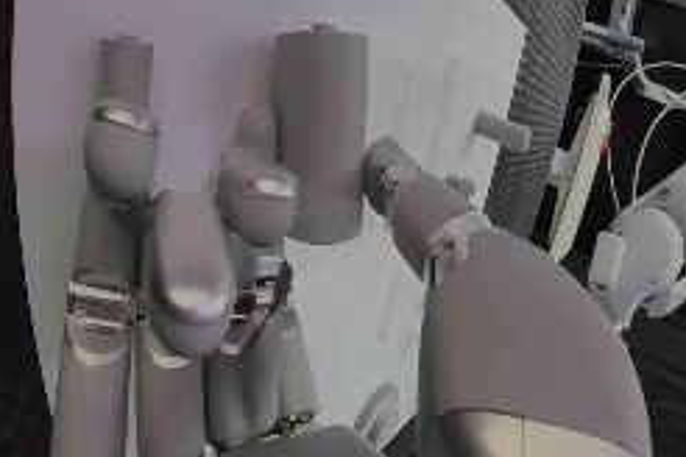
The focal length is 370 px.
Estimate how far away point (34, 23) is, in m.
0.075
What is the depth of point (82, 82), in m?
0.089
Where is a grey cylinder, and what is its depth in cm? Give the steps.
Location: (319, 73)
Edge pixels: (280, 135), (363, 135)
Span in pixels = 363 − 280 = 83 px
True span ≈ 2.9 cm
Depth = focal length × true span ÷ span in pixels = 370 × 2.9 ÷ 83 = 12.9 cm
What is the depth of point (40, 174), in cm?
8.7
